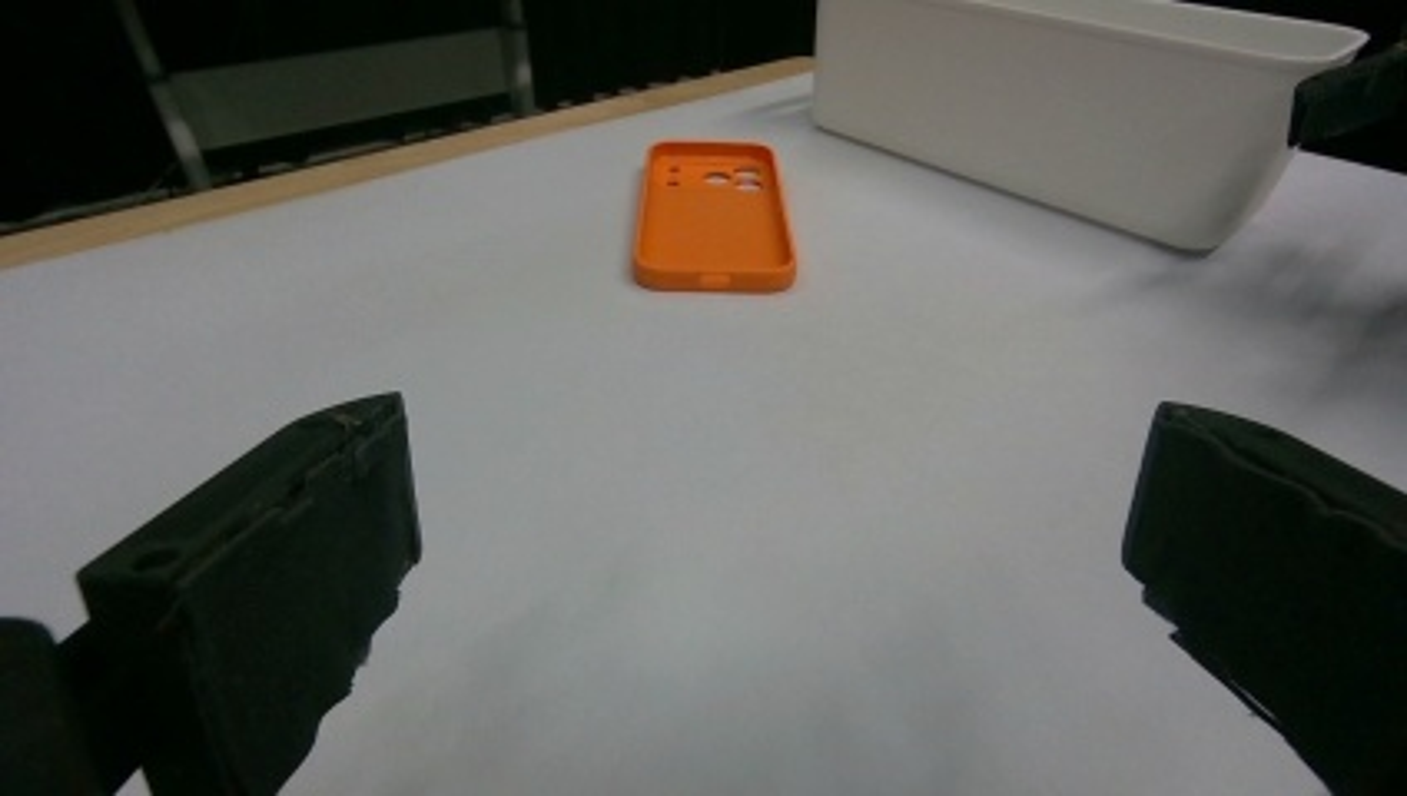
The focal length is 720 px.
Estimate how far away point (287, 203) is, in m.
0.386
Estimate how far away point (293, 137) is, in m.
1.564
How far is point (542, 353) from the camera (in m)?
0.283
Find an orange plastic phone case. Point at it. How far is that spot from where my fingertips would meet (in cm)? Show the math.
Where the fingertips would meet: pixel (767, 411), depth ≈ 11.2 cm
Orange plastic phone case: pixel (711, 227), depth ≈ 37.2 cm
Forward = object depth - fingertip depth = 37.2 - 11.2 = 26.0 cm
Right of the fingertips ≈ -0.6 cm
Down from the fingertips ≈ -9.1 cm
Total distance = √(forward² + right² + down²) = √(26.0² + (-0.6)² + (-9.1)²) = 27.6 cm
